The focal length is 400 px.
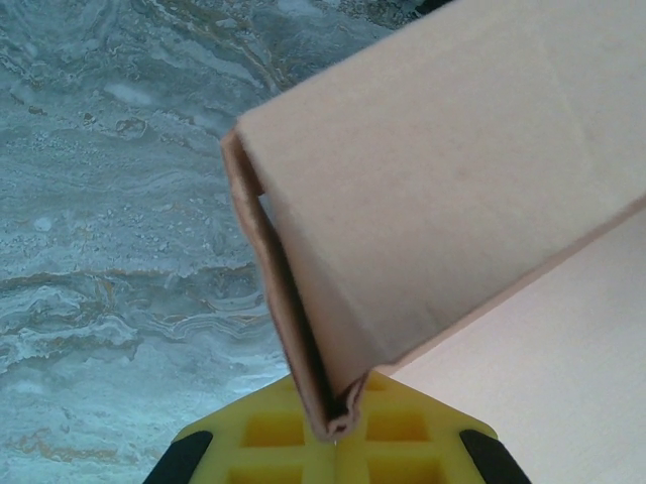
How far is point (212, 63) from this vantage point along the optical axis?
31.5cm

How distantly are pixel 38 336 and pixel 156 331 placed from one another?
0.079m

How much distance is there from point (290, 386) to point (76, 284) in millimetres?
272

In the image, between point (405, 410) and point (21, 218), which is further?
point (21, 218)

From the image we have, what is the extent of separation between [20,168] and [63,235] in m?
0.055

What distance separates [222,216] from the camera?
31.2 centimetres

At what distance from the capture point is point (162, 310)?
0.299m

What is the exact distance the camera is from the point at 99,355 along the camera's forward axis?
0.942 ft

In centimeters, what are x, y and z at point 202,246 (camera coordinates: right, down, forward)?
(-9.7, 0.3, 30.7)

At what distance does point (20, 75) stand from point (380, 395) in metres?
0.344

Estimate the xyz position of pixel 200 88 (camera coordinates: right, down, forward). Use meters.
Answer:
(-0.101, -0.122, 0.312)

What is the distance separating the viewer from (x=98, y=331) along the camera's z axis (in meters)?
0.288

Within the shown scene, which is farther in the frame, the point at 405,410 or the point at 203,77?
the point at 203,77

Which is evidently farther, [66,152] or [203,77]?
[203,77]

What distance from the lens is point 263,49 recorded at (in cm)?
32.5

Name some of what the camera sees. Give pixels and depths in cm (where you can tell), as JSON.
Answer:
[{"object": "table", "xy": [100, 202], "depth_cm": 29.1}, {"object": "box", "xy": [455, 202]}]

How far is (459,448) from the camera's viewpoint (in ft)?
0.190

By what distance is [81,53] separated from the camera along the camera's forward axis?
0.958ft
